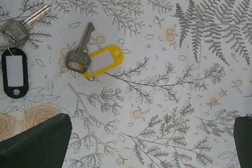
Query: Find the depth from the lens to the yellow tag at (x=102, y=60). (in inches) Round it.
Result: It's about 12 in away.
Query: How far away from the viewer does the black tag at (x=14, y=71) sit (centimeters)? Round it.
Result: The camera is 27 cm from the black tag at (x=14, y=71).
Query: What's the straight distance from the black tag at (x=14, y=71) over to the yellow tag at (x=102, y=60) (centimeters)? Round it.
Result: Looks like 8 cm.
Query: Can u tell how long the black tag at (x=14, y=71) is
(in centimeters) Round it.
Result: Approximately 5 cm.
